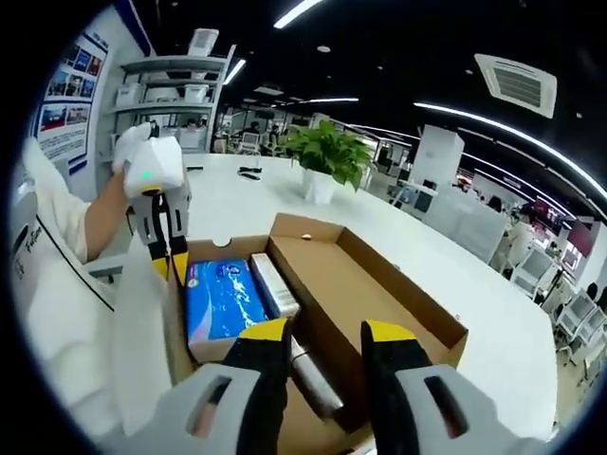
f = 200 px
How much distance separates the camera from the spot at column 401, row 354?
Approximately 6.4 centimeters.
does the spot at column 274, row 336 sit further than 4.3 centimeters away from the lens
True or false?
true
Let me know whether the spot at column 340, row 209 is farther from the camera than 38 centimeters. True or false?
true
How far into the scene is the spot at column 269, row 273, counting from the camera?
About 26.8 centimeters.
